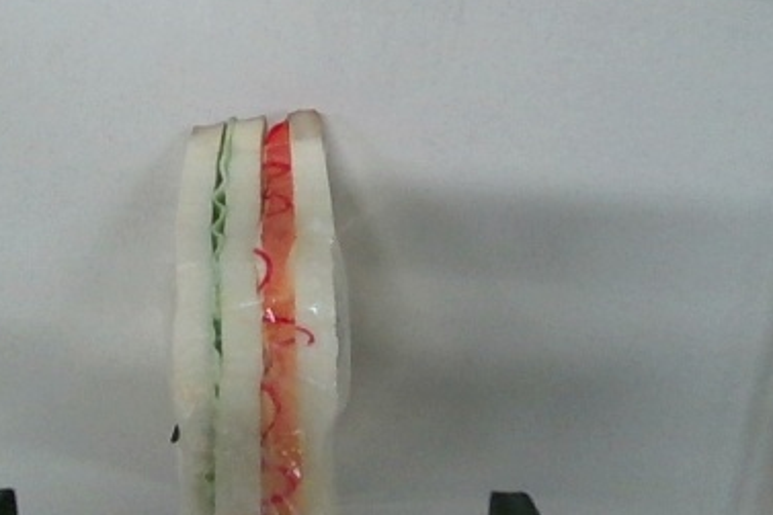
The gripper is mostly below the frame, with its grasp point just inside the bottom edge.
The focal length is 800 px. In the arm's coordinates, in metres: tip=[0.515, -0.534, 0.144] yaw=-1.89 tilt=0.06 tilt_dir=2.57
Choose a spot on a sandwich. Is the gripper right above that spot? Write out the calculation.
Sandwich: pixel (255, 362)
Spot straight below the gripper: (278, 381)
Error right in the picture ≈ -0.007 m
Error up in the picture ≈ 0.005 m
Picture right, in the arm's axes = (cos(yaw), sin(yaw)) = (cos(-1.89), sin(-1.89)) = (-0.314, -0.949)
Picture up, in the arm's axes = (-sin(yaw), cos(yaw)) = (0.949, -0.314)
Move = error right × picture right + error up × picture up = -0.007 × (-0.314, -0.949) + 0.005 × (0.949, -0.314) = (0.007, 0.005) m
New position = tip + move = (0.515, -0.534) + (0.007, 0.005) = (0.522, -0.529) m
Length of the move = √(0.007² + 0.005²) = 0.009 m
Lined up (within 0.02 m)? 0.009 < 0.02, so yes
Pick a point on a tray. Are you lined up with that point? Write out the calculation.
Tray: pixel (601, 259)
Spot straight below the gripper: (278, 381)
Error right in the picture ≈ 0.116 m
Error up in the picture ≈ 0.016 m
Picture right, in the arm's axes = (cos(yaw), sin(yaw)) = (cos(-1.89), sin(-1.89)) = (-0.314, -0.949)
Picture up, in the arm's axes = (-sin(yaw), cos(yaw)) = (0.949, -0.314)
Move = error right × picture right + error up × picture up = 0.116 × (-0.314, -0.949) + 0.016 × (0.949, -0.314) = (-0.021, -0.115) m
New position = tip + move = (0.515, -0.534) + (-0.021, -0.115) = (0.494, -0.649) m
Length of the move = √((-0.021)² + (-0.115)²) = 0.117 m
Lined up (within 0.02 m)? 0.117 ≥ 0.02, so no
